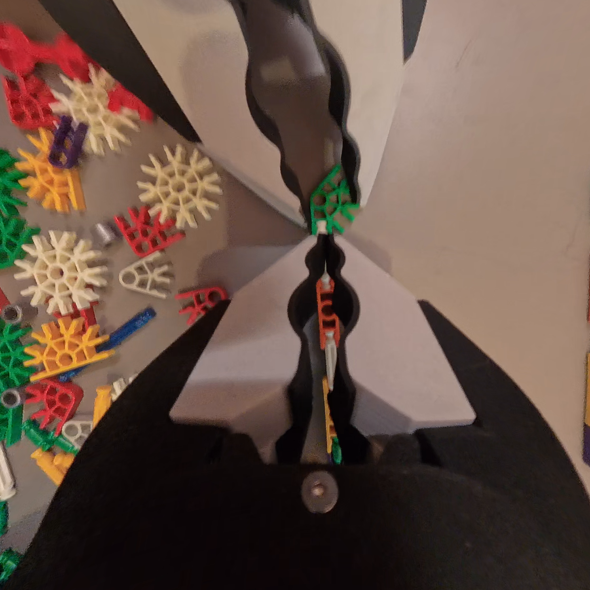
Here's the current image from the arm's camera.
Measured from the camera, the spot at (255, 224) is 15.8 centimetres away.
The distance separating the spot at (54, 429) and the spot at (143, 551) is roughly 16.4 centimetres.
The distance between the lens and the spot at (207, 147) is 10.2 centimetres.
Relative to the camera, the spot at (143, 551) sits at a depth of 4.8 centimetres.
